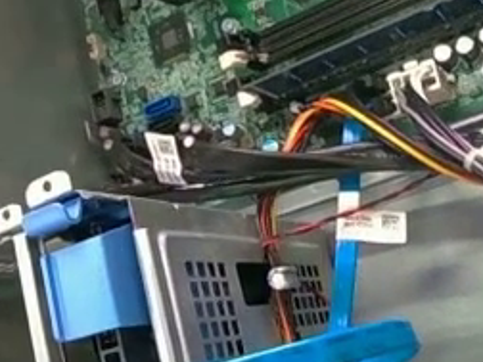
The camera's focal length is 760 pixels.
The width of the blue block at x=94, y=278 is 3 centimetres.
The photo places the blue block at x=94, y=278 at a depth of 21 centimetres.
